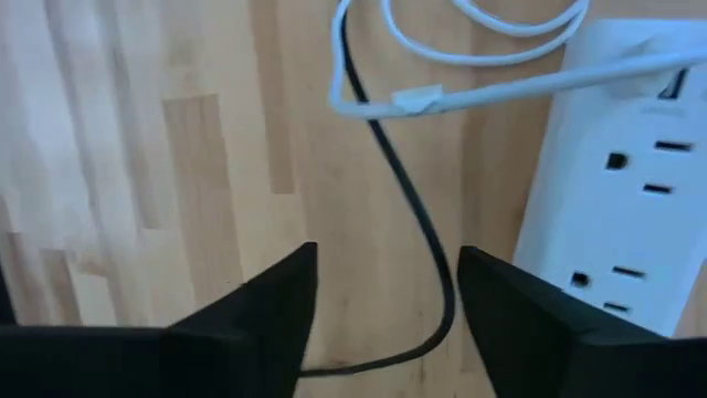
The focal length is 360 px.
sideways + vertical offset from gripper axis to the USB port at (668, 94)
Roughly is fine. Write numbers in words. right by eight centimetres / up by five centimetres
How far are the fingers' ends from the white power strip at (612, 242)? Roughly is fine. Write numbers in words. seven centimetres
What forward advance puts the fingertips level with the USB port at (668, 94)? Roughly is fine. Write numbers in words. one centimetre
